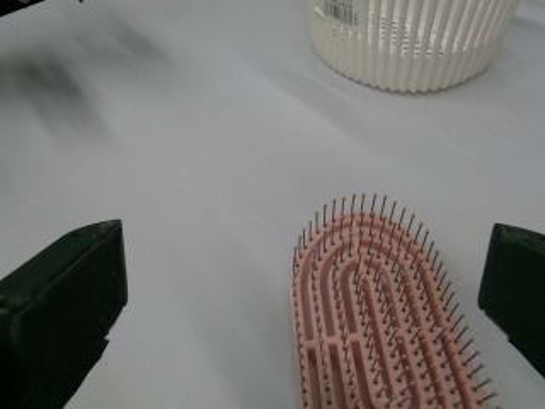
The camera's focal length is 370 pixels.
the spot at pixel (x=373, y=91) distance to camera: 27.4 cm
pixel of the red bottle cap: Not in the image
the spot at pixel (x=154, y=86) distance from lens: 31.6 cm
real distance the spot at pixel (x=372, y=125) to the pink hairbrush near (x=380, y=314): 13.6 cm
